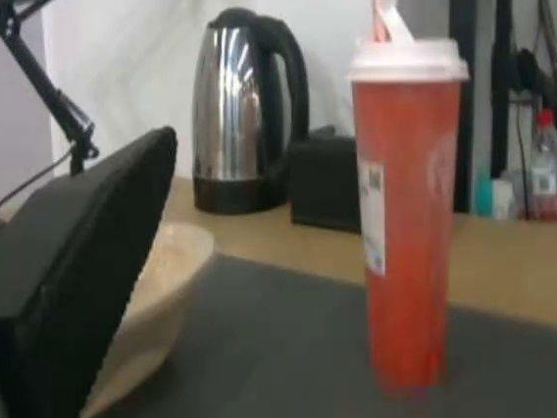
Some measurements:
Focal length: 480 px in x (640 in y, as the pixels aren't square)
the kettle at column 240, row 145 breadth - 182 millimeters
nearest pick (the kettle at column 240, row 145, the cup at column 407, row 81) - the cup
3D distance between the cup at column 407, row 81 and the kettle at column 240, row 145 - 475 millimeters
